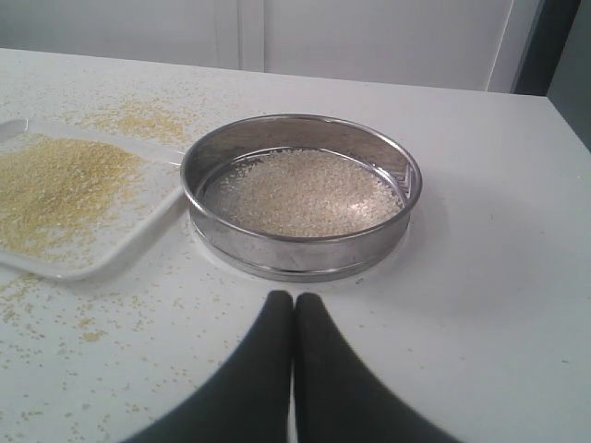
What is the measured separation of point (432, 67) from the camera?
0.869 meters

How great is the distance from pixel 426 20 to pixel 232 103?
0.422m

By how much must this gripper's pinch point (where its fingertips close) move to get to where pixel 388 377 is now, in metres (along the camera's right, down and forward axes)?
(0.061, 0.081, 0.174)

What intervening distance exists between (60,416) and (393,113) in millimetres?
502

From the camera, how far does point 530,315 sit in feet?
1.107

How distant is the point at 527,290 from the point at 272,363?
336 mm

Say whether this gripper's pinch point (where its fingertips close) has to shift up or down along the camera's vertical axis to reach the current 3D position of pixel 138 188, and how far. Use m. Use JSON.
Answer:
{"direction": "up", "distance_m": 0.044}

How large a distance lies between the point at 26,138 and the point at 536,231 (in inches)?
21.58

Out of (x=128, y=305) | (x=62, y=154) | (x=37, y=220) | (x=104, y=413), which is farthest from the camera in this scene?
(x=62, y=154)

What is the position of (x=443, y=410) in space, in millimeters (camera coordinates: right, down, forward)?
(90, 126, 276)

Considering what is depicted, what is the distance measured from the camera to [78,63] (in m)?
0.744

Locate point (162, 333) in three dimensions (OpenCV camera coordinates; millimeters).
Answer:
(-91, 92, 317)

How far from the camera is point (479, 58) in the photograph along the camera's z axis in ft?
2.786

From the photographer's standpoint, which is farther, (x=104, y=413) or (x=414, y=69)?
(x=414, y=69)

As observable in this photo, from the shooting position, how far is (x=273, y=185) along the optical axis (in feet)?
1.542

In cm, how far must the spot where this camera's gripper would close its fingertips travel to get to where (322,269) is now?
23.2

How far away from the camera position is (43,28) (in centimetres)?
96.9

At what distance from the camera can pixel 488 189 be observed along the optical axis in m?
0.471

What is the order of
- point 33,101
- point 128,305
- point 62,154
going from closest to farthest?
point 128,305
point 62,154
point 33,101

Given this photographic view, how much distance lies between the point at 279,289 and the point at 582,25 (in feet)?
2.240

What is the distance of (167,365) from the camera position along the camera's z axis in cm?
29.8

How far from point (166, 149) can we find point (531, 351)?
0.398m

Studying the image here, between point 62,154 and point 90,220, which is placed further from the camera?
point 62,154

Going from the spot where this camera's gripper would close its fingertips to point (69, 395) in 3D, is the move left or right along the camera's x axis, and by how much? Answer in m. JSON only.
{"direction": "left", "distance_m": 0.136}

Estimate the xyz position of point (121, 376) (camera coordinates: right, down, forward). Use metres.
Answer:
(-0.109, 0.111, 0.291)

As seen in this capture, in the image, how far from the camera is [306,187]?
1.525ft

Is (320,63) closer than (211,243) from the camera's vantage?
No
